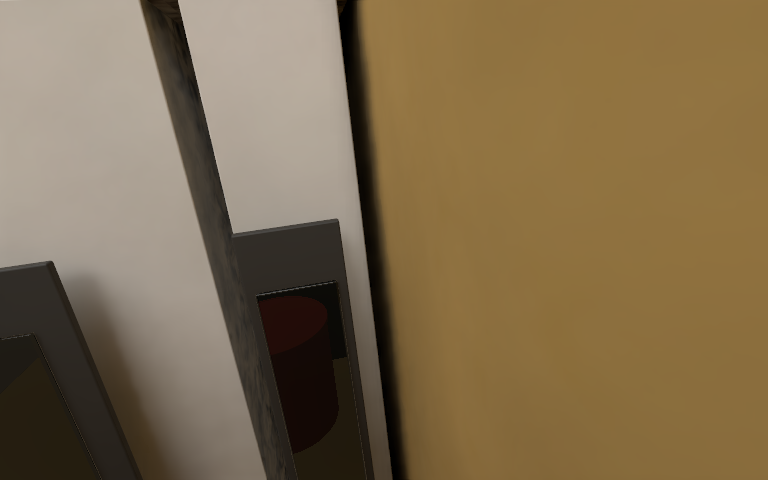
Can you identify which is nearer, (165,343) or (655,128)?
(655,128)

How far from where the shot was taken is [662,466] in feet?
0.306

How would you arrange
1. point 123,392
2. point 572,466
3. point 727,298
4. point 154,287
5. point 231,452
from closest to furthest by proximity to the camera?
point 727,298 < point 572,466 < point 154,287 < point 123,392 < point 231,452

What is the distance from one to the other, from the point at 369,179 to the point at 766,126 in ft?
1.376

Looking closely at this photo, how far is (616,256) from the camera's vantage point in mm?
97

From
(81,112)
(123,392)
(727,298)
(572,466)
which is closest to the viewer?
(727,298)

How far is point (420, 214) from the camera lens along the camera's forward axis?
0.884ft

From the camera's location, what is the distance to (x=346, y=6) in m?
0.436

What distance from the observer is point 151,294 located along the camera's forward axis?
1.354 feet

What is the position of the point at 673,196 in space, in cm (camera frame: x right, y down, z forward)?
(6.0, -0.9, 7.9)

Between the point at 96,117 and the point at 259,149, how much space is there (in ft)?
0.471

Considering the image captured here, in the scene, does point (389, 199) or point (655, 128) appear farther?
point (389, 199)

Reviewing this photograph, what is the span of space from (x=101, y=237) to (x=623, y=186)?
448 millimetres

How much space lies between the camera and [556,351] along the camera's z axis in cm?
13.0

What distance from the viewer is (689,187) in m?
0.076

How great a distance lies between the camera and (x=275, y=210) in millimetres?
412

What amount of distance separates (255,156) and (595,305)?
357 mm

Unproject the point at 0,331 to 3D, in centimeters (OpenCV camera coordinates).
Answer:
(-33.4, 8.0, 33.6)

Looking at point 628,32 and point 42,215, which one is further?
point 42,215

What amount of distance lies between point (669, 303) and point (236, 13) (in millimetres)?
397

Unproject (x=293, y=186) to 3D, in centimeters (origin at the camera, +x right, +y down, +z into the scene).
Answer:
(-9.6, -5.7, 40.8)

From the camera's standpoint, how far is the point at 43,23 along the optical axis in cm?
32.4

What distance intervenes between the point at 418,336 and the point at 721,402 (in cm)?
26.9
